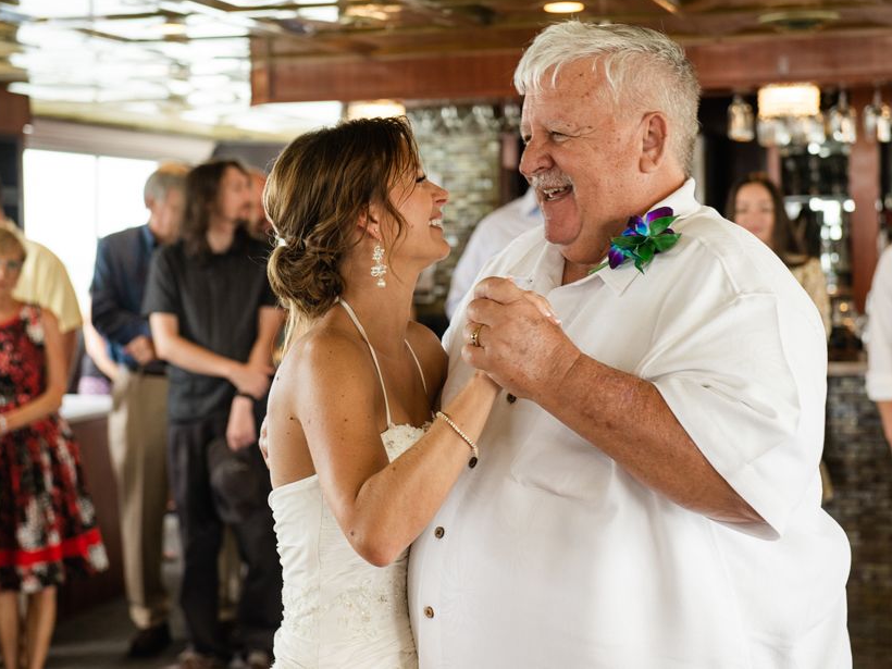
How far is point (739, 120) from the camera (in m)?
5.375
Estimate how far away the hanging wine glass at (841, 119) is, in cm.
529.7
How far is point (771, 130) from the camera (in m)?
5.512
